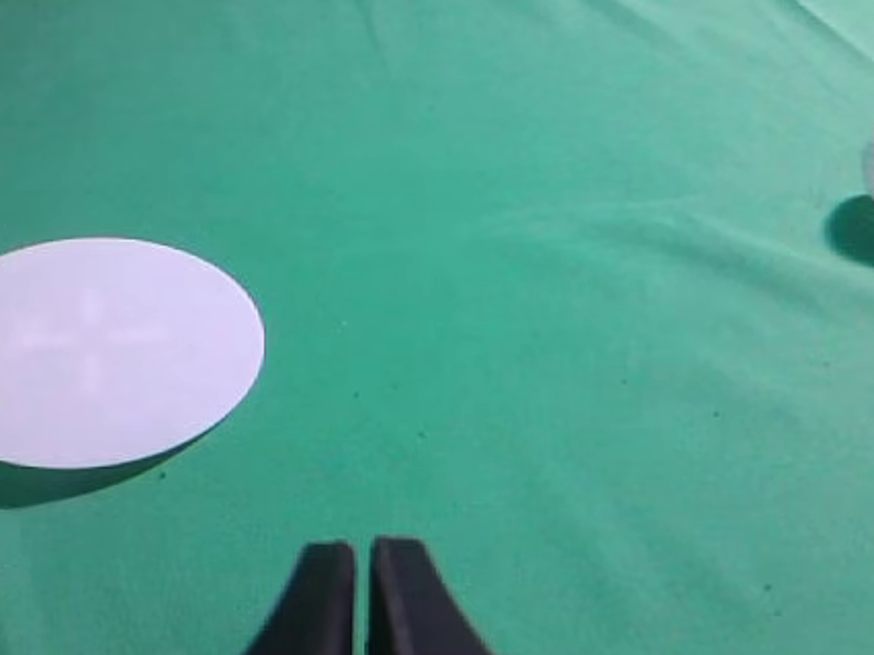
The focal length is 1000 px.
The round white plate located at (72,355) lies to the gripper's left.
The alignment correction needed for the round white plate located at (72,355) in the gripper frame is 97 mm to the left and 51 mm down.
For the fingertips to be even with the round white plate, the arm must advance 217 mm.
